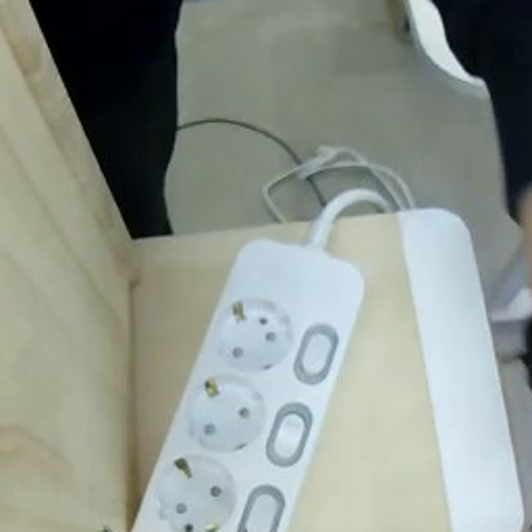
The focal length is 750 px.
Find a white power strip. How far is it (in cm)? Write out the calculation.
Location: (240, 445)
Edge pixels: (185, 392), (316, 438)
Size in the image = sqrt((316 - 185)^2 + (438 - 392)^2) = 139 px
Actual size ≈ 6.8 cm
Depth = focal length * actual size / size in the image = 750 * 6.8 / 139 = 36.7 cm
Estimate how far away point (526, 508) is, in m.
1.317
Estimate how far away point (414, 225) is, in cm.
42.9
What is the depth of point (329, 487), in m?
0.386
